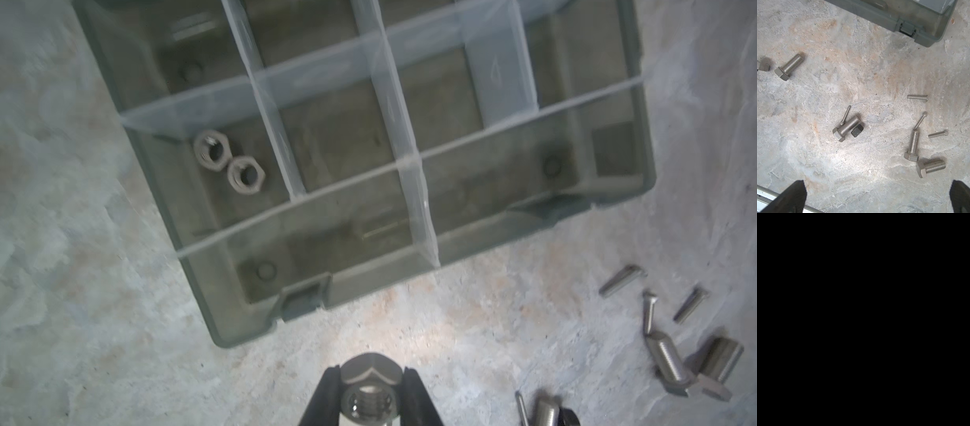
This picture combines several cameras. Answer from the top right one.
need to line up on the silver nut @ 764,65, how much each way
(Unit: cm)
left by 19.8, up by 2.7
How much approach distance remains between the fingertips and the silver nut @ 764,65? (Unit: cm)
20.6
